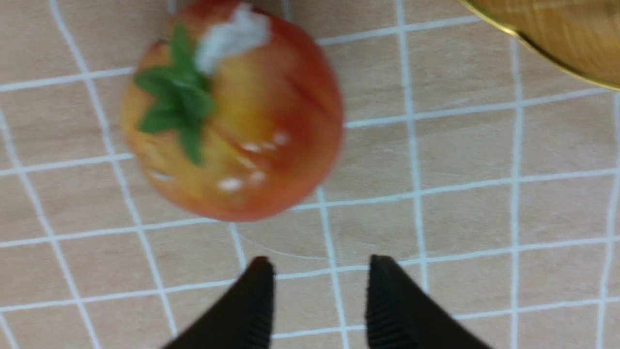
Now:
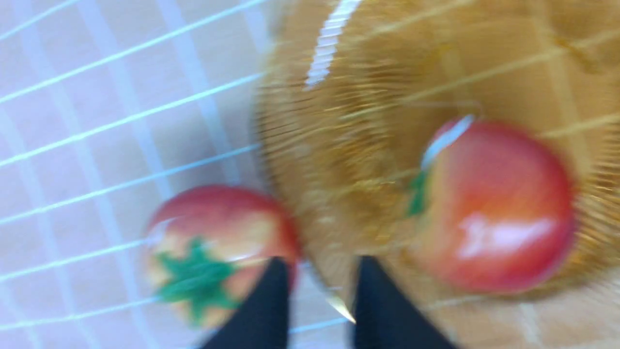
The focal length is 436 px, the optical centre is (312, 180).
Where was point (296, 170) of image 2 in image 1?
out of view
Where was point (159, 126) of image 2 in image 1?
out of view
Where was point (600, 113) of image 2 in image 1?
out of view
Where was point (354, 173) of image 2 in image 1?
out of view
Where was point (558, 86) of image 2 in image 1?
out of view
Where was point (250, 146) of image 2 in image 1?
out of view
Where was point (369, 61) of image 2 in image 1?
out of view
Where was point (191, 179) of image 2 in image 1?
out of view
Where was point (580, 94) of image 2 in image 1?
out of view
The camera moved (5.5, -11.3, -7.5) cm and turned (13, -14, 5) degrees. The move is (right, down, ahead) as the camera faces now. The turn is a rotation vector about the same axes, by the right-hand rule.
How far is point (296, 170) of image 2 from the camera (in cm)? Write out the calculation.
Match in image 1: out of view, so can't triangulate
Depth by eye ≈ 23.2 cm
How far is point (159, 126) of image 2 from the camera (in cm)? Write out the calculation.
Match in image 1: out of view, so can't triangulate
Depth by eye ≈ 27.0 cm
